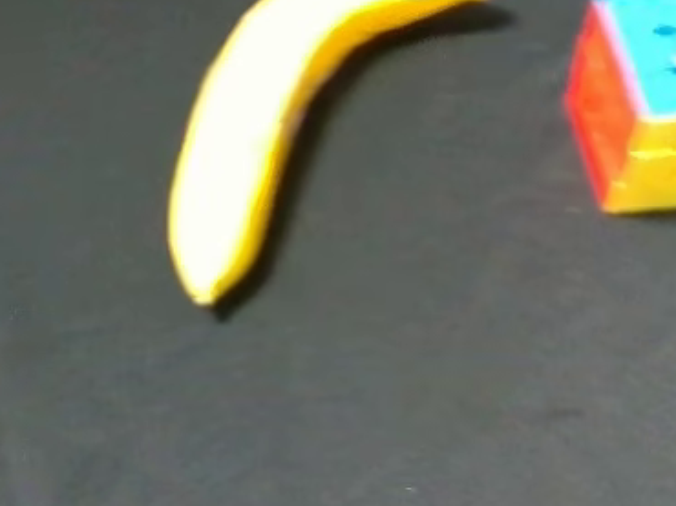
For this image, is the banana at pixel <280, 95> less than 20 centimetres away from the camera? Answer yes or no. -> no
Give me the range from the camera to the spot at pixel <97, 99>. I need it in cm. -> about 43.6 centimetres
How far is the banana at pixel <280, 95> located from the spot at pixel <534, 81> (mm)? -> about 109 millimetres
